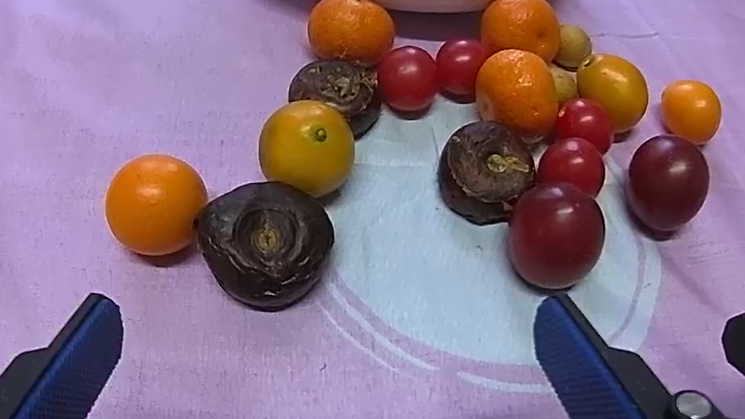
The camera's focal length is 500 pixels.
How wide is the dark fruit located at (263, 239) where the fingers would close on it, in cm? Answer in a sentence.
Measured across, the dark fruit located at (263, 239) comes to 4.4 cm.

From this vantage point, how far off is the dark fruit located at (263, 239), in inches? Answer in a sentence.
Along the camera's viewing axis, the dark fruit located at (263, 239) is 6.5 in out.

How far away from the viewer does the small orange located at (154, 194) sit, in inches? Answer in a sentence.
From the viewpoint of this photo, the small orange located at (154, 194) is 6.6 in away.

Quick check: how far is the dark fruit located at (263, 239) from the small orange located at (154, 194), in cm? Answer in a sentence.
The straight-line distance between the dark fruit located at (263, 239) and the small orange located at (154, 194) is 4.1 cm.

